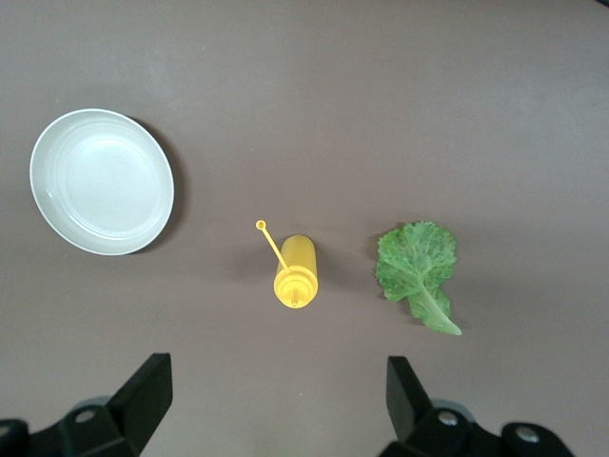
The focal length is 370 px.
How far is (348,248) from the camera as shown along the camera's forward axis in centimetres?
53.1

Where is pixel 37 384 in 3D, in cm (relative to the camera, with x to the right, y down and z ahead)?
(-44.5, 25.5, 60.3)

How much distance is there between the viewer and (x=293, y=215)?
0.521 metres

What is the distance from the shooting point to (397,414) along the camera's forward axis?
5.15 inches

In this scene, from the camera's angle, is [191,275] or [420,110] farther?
[191,275]

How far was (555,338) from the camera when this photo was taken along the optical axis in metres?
0.551

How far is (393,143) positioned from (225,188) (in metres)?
0.237

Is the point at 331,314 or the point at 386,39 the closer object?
the point at 386,39

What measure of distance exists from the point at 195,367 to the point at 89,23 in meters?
0.510

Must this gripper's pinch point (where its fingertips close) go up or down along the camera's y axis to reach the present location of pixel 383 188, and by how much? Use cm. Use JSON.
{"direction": "up", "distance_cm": 11.8}

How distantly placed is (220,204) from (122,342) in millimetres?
280

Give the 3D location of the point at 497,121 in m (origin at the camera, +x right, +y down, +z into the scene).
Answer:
(0.250, -0.143, 0.481)

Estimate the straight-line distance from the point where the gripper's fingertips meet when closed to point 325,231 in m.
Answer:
0.368

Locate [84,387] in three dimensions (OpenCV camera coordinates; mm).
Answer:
(-368, 261, 602)

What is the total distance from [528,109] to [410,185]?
17.8cm

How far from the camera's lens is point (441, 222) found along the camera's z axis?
1.692ft

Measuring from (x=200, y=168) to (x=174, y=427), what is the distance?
43.7 centimetres

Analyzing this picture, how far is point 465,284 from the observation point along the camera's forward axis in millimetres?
537

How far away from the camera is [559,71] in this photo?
1.523ft

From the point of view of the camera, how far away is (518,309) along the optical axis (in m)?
0.543

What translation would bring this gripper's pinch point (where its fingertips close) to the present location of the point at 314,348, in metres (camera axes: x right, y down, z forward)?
(0.023, 0.124, 0.407)

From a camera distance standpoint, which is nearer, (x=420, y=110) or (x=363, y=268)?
(x=420, y=110)

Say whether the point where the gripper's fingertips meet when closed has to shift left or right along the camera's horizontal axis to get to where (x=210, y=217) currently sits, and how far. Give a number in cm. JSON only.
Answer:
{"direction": "left", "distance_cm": 12.6}

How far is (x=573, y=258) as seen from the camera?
521mm

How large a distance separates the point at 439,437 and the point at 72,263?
0.598m
